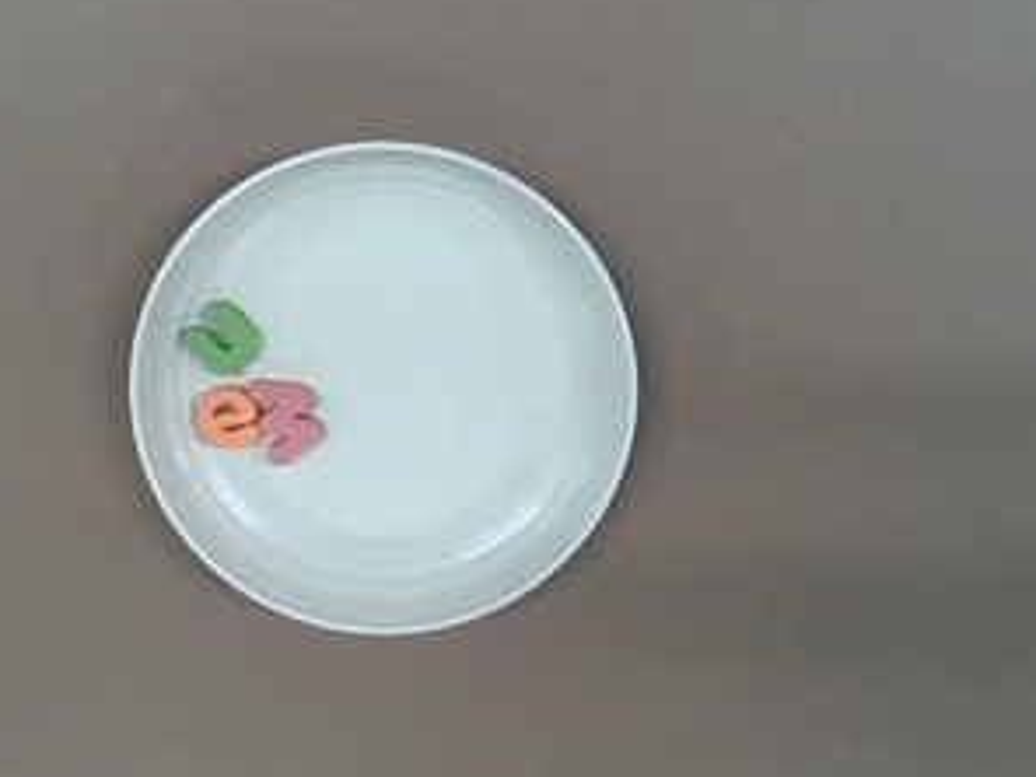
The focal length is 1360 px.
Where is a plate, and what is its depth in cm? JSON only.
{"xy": [446, 316], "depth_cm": 54.1}
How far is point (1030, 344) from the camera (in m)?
0.538
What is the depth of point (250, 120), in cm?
53.3
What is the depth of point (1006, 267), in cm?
53.2
